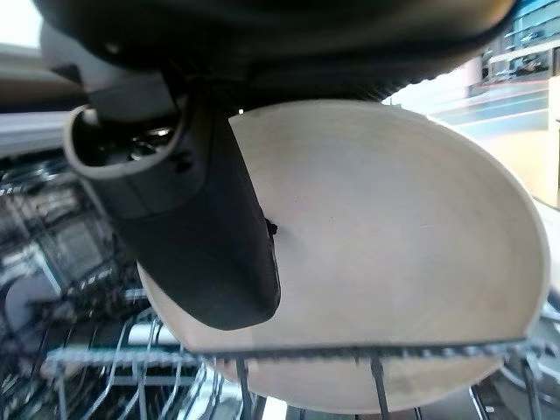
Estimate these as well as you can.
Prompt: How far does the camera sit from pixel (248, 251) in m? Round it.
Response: 0.08 meters

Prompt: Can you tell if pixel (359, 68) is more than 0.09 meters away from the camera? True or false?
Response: false

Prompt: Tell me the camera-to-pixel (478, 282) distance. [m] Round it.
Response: 0.12 meters

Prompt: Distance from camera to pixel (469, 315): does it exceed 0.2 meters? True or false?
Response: false

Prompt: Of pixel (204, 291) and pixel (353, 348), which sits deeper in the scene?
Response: pixel (353, 348)

